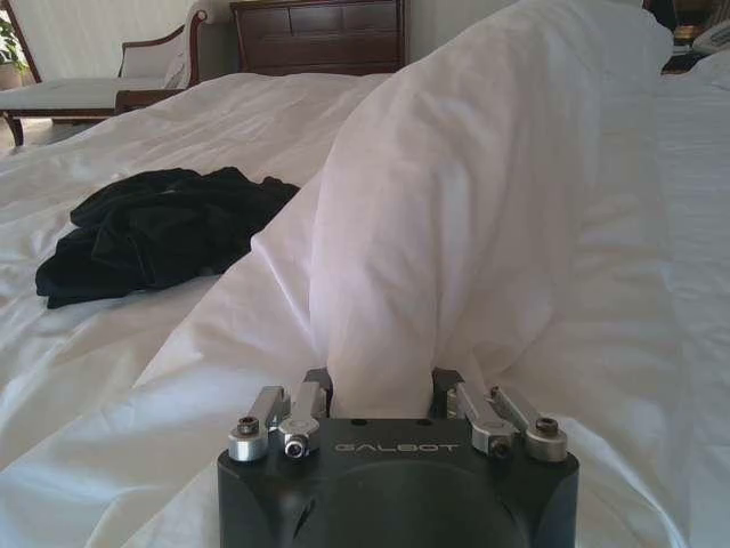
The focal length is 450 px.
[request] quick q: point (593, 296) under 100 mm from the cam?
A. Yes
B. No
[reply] B
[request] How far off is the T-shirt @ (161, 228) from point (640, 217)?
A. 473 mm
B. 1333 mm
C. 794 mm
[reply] A
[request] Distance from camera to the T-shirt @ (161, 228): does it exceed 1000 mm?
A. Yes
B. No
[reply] B
